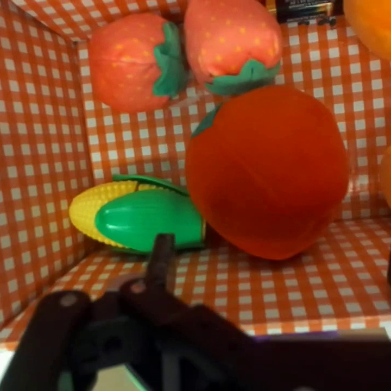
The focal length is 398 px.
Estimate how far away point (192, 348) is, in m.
0.09
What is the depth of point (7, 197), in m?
0.18
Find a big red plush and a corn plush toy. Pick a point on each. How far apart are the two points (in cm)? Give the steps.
Big red plush: at (267, 173), depth ≈ 17.2 cm
Corn plush toy: at (147, 217), depth ≈ 20.9 cm
Difference across the image ≈ 6.0 cm
Depth difference = 20.9 - 17.2 = 3.7 cm
Distance = √(difference across the image² + depth difference²) = √(6.0² + 3.7²) = 7.0 cm
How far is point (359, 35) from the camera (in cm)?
20.0
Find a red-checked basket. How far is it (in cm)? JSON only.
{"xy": [17, 136], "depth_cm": 19.5}
